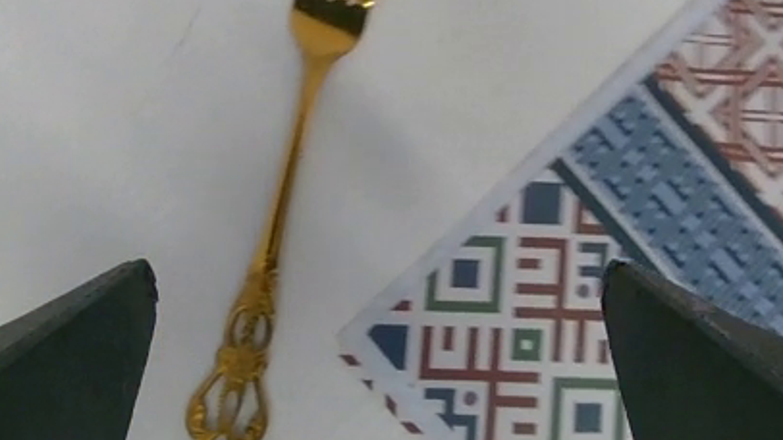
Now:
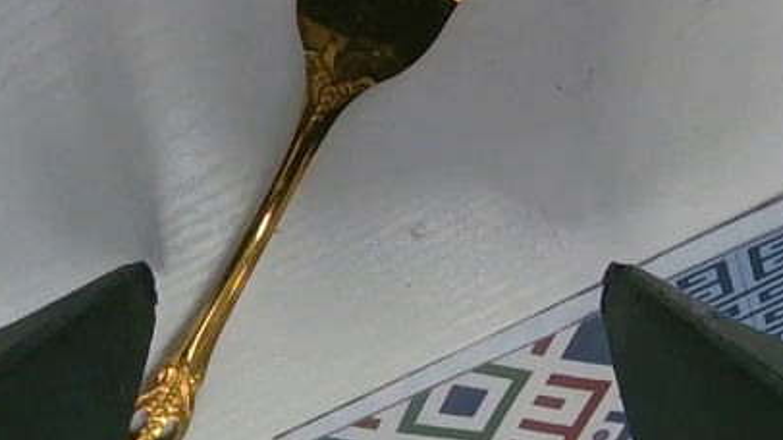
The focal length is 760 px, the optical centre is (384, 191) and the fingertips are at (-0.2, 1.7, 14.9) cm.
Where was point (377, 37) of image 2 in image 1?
[332, 34]
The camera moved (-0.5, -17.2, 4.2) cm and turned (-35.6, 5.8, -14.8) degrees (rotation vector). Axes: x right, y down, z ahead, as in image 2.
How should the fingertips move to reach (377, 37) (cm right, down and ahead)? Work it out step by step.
Same point in image 1: (332, 34)
Lens distortion: small
With the camera's turn undone = (332, 34) rotated by (35.6, -5.8, 14.8) degrees = (354, -660)
Shift in y = -660 - 37 = -697 px
Pixels from centre = -660 - 191 = -851 px
Depth = (focal length × move down - pixels from centre × move ahead) / shift = (760 × (-17.2) - (-851) × 4.2) / (-697) = (-13072 - (-3574.2)) / (-697) = -9497.8 / (-697) = 13.6 cm
Right of the camera = (x - centre x) × depth / focal length = (377 - 384) × 13.6 / 760 = -0.1 cm
Down from the camera = (y - centre y) × depth / focal length = (37 - 191) × 13.6 / 760 = -2.8 cm
From the fingertips = (right, down, depth) - fingertips = (-0.1, -2.8, 13.6) - (-0.2, 1.7, 14.9) = (0.1, -4.5, -1.3) cm
Between the fingers? no
